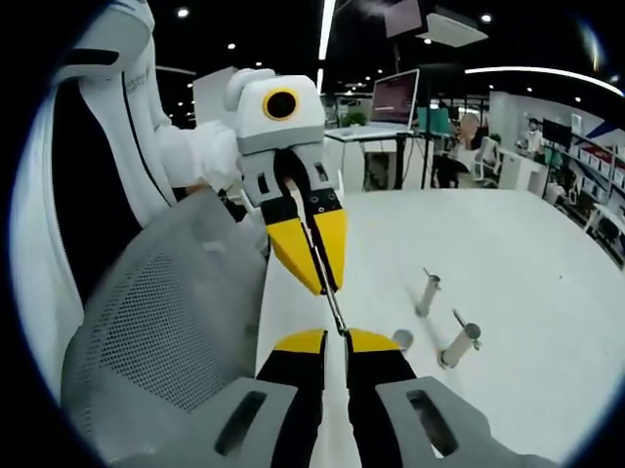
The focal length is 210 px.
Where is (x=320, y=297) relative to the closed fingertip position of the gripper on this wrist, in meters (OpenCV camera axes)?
(-0.009, 0.020, 0.155)

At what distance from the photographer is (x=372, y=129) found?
0.717 m

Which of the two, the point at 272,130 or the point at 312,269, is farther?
the point at 272,130

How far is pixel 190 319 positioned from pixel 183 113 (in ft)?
19.306

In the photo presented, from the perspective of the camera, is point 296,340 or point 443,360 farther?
point 443,360

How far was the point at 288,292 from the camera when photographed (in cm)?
29.2

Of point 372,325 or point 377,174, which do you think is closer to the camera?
point 372,325

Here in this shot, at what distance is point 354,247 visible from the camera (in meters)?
0.374

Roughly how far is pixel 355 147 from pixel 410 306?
0.954 metres

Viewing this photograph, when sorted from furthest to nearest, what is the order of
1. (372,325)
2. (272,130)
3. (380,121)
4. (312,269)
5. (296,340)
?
(380,121)
(372,325)
(272,130)
(312,269)
(296,340)

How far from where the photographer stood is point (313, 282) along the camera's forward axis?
112mm

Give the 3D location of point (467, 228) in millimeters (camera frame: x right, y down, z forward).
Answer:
(330, -24, 398)

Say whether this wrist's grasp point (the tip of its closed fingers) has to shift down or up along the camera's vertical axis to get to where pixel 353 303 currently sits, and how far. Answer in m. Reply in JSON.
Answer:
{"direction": "down", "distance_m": 0.025}

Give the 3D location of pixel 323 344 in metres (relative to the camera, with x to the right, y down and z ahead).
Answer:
(0.000, 0.051, 0.090)

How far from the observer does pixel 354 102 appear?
437.6cm

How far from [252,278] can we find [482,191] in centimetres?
80.8

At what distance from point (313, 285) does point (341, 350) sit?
142mm

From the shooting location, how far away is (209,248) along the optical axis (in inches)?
9.75

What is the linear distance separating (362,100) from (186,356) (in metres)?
5.630

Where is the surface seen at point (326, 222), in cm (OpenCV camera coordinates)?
(0.2, -1.0, 12.7)

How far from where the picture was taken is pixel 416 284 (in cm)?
28.2

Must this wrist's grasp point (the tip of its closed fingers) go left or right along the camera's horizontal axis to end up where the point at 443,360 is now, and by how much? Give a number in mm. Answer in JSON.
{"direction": "right", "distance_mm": 125}

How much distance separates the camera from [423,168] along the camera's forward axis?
67.98 inches

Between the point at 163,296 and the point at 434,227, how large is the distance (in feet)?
1.595

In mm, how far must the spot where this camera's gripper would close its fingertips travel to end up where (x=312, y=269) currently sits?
47

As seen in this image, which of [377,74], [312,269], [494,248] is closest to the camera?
[312,269]

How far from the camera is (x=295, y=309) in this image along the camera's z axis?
26.5 cm
